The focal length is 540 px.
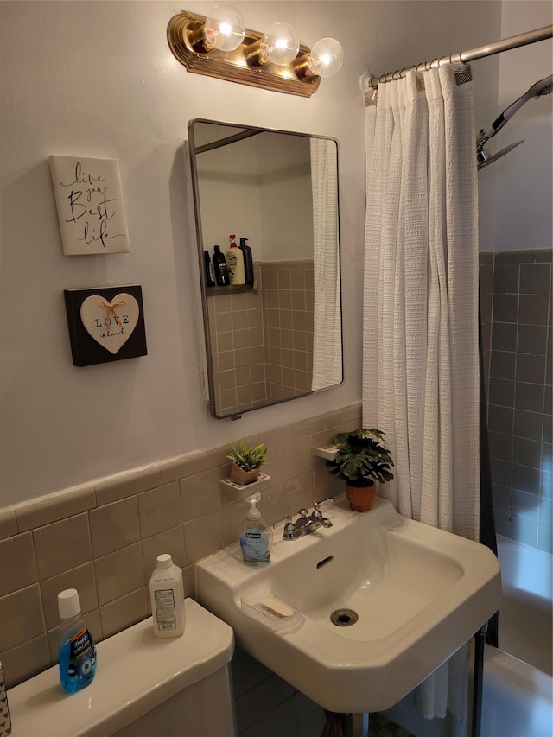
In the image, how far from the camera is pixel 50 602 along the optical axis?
108 centimetres

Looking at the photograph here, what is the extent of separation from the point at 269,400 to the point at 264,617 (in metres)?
0.52

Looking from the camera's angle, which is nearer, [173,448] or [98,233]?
[98,233]

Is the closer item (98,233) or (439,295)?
(98,233)

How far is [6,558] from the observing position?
1.01m

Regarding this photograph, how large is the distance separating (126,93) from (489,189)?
1619mm

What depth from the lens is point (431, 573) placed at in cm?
144

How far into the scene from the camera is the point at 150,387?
3.94 ft

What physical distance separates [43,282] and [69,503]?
439 millimetres

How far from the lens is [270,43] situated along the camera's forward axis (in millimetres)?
1219

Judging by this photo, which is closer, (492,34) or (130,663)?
(130,663)

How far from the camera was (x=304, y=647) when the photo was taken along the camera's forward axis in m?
1.05

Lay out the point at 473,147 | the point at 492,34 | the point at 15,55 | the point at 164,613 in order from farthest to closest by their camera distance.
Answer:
the point at 492,34, the point at 473,147, the point at 164,613, the point at 15,55

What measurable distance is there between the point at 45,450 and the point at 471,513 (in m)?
1.23

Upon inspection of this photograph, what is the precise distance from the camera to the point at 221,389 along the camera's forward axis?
1.31 metres

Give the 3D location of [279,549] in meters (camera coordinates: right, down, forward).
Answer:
(0.01, 0.46, 1.36)

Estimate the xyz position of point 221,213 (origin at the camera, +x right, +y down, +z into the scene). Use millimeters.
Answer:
(-129, -365, 1267)

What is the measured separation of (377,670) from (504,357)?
1.63m

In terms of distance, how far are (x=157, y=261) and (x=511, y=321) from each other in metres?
1.63

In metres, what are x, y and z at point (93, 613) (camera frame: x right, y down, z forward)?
(-0.39, 0.52, 1.14)

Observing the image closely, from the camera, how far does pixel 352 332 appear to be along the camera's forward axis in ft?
5.46

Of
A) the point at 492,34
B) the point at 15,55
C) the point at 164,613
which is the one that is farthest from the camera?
the point at 492,34

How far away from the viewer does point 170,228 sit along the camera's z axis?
1187 millimetres
